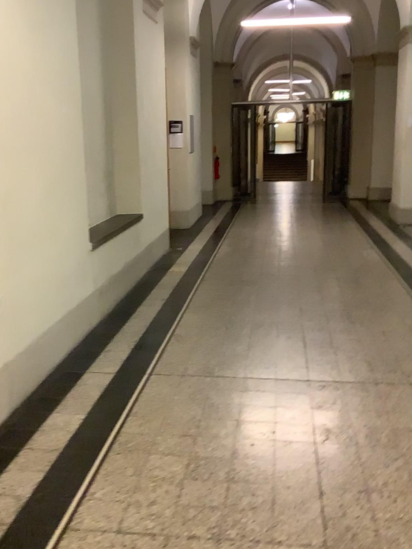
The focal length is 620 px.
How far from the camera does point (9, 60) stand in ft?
11.1

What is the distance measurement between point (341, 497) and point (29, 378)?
2052 mm

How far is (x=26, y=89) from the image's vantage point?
3641mm

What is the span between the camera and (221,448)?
311cm

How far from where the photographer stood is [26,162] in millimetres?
3668

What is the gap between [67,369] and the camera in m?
4.16

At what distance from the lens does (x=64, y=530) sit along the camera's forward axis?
2.46m

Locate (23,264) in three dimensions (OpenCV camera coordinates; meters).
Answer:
(-1.08, -0.06, 3.66)

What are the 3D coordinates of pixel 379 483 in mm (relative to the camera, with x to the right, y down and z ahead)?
(763, 918, 2777)

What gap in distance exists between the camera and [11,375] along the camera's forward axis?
11.6ft

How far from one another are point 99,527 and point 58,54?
10.2 ft

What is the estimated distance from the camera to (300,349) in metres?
4.49

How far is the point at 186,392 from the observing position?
3.76 metres

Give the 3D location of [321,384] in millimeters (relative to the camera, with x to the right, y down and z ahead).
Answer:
(711, 677, 3873)

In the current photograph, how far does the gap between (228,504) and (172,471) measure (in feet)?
1.17
